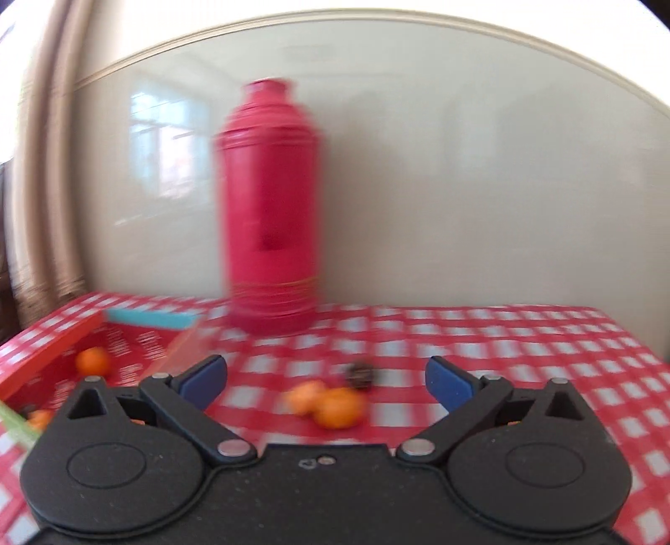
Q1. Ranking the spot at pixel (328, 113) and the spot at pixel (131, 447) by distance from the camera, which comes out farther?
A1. the spot at pixel (328, 113)

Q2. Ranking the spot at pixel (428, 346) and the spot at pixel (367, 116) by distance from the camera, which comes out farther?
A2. the spot at pixel (367, 116)

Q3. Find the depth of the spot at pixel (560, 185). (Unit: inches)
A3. 17.8 inches

